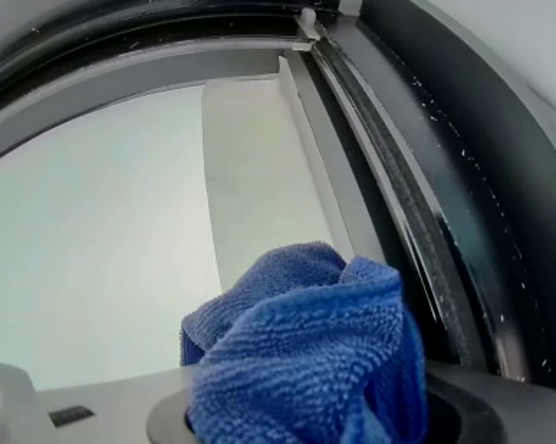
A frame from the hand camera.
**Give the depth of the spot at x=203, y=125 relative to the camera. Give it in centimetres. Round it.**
18cm.

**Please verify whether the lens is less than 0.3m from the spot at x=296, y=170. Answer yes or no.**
Yes.

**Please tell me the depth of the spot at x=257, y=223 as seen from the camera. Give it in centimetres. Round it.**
15cm.

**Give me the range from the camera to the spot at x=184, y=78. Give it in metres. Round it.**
0.19m.

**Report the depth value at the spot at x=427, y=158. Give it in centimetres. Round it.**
8cm.

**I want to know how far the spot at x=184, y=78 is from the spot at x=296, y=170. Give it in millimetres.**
145mm.

